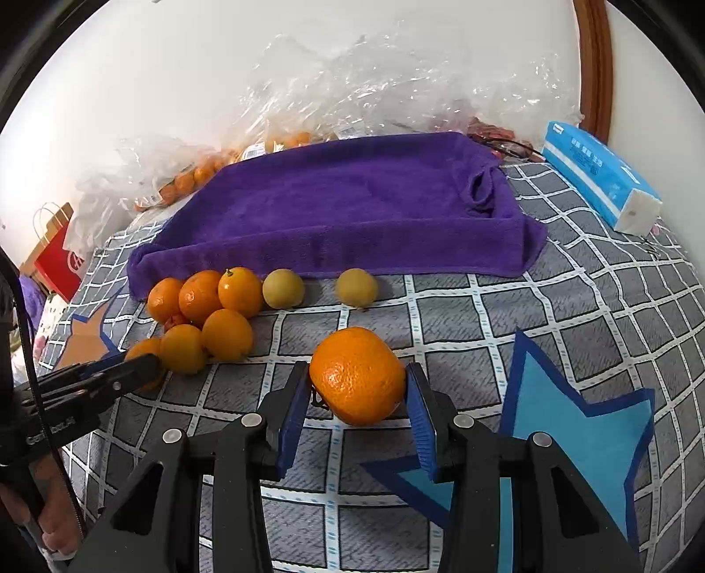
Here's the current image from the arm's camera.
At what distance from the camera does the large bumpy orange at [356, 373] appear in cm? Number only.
9.3

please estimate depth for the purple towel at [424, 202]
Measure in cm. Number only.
23.0

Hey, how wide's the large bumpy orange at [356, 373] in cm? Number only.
3.1

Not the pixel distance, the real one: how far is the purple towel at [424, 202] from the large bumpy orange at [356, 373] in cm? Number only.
18.9

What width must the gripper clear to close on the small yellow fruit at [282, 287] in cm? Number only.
2.7

